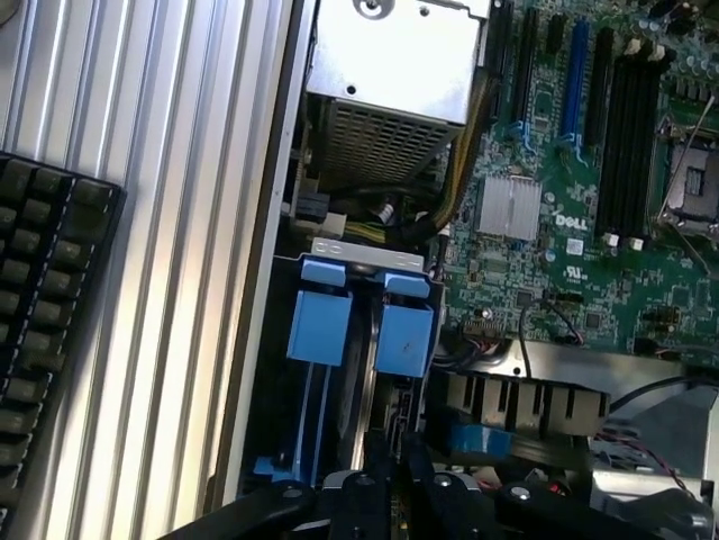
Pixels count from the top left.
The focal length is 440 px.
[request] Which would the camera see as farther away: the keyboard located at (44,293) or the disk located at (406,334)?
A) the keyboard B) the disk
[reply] A) the keyboard
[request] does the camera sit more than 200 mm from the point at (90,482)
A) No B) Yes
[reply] B) Yes
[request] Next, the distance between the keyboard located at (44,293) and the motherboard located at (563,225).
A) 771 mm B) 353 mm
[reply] B) 353 mm
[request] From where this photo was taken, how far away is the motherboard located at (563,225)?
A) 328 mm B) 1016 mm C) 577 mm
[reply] A) 328 mm
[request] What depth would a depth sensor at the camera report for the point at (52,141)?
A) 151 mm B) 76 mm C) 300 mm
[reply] C) 300 mm
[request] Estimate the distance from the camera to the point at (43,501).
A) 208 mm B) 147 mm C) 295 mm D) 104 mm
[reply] C) 295 mm
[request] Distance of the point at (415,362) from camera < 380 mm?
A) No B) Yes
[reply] B) Yes
